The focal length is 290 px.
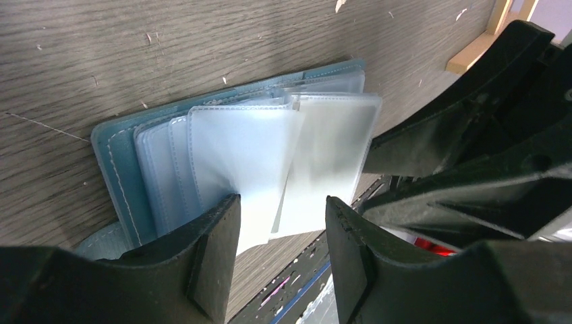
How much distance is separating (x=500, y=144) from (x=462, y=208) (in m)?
0.050

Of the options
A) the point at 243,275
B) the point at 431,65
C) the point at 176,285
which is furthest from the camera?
the point at 431,65

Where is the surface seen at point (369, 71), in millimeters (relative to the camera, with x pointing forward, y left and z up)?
(211, -61, 67)

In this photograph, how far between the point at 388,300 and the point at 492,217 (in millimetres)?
119

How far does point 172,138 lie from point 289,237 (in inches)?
5.63

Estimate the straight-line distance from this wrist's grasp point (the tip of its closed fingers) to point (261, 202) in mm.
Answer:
17

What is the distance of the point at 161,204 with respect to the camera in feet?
0.369

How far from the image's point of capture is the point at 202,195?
0.128 meters

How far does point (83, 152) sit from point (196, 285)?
57 millimetres

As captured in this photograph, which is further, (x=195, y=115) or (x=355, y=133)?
(x=355, y=133)

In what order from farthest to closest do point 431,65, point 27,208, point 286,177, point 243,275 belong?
point 431,65
point 243,275
point 286,177
point 27,208

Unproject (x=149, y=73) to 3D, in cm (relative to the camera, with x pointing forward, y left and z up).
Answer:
(9.8, 4.6, 3.1)

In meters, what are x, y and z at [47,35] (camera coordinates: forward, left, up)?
(0.075, 0.062, 0.033)

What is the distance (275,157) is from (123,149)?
0.073 meters

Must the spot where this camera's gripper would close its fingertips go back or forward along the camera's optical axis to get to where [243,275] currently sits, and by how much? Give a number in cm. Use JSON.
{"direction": "forward", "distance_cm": 5.0}

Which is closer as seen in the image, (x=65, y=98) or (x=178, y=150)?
(x=65, y=98)

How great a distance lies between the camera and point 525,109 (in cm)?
15.3

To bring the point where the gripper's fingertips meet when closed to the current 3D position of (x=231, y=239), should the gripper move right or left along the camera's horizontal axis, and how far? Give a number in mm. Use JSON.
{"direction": "left", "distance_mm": 21}

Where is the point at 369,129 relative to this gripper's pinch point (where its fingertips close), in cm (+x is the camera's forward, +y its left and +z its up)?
(1.9, -5.1, 3.8)

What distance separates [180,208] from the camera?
120 millimetres

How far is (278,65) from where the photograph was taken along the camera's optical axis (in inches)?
5.57

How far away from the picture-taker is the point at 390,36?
0.700 feet

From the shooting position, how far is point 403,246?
0.257 ft

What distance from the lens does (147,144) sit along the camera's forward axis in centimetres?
10.0

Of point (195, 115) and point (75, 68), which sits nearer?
point (75, 68)

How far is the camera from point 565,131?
0.117 metres

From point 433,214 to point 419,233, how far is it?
0.014 meters
